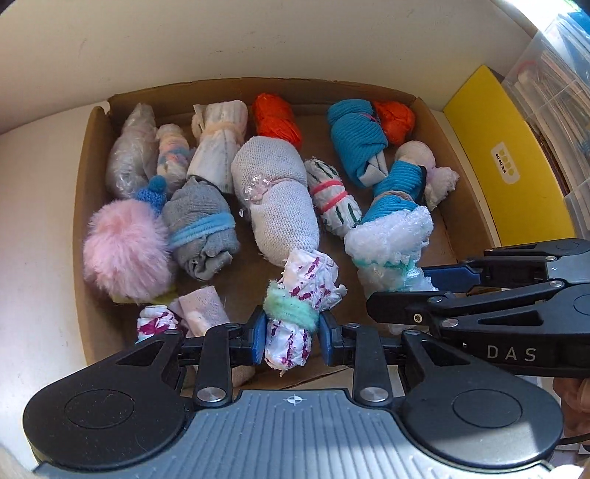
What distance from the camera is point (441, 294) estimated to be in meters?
0.127

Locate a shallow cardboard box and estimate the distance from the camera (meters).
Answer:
(83, 192), 0.138 meters

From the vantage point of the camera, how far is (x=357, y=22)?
204 millimetres

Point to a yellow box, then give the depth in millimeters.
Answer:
(505, 158), 263 millimeters

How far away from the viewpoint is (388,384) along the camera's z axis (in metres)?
0.064

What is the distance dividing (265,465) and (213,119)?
0.688 feet

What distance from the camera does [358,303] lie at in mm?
214

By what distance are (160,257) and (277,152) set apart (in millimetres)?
99

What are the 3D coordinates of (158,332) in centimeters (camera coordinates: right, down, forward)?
(-8.3, 4.8, 14.8)

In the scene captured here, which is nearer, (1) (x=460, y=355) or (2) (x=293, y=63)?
(1) (x=460, y=355)

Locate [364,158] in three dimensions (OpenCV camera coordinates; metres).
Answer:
(0.054, -0.074, 0.213)

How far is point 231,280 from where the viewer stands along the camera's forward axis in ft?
0.638

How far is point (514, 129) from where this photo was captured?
0.237m

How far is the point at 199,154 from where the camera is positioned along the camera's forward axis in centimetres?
17.5

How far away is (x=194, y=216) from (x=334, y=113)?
153mm

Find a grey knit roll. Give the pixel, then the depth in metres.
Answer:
[273, 199], 0.166 metres

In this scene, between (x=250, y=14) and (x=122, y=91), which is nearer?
(x=250, y=14)

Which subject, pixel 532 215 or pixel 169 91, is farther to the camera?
pixel 532 215

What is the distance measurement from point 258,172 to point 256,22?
16.3cm

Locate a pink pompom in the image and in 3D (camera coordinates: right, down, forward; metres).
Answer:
(125, 254), at (-0.094, 0.002, 0.132)

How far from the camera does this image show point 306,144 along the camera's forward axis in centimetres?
24.5
